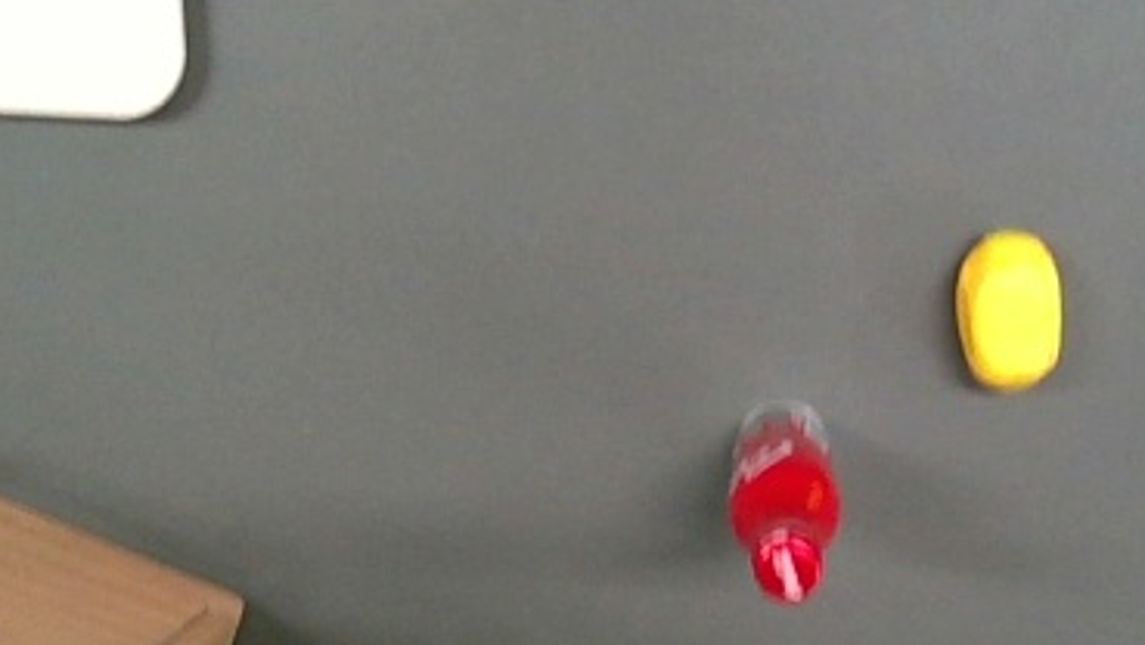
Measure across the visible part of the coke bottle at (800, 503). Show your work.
True size ≈ 4.8 cm
Opposite edges: (730, 503), (839, 503)
Size in pixels = 839 − 730 = 109 px
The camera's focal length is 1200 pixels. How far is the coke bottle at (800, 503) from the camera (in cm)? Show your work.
Depth = focal length × true size ÷ size in pixels = 1200 × 4.8 ÷ 109 = 52.8 cm
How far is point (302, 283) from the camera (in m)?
0.64
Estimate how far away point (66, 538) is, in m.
0.66
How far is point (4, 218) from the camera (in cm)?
63.0
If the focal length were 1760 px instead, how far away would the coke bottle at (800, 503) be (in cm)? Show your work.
Depth = focal length × true size ÷ size in pixels = 1760 × 4.8 ÷ 109 = 77.5 cm
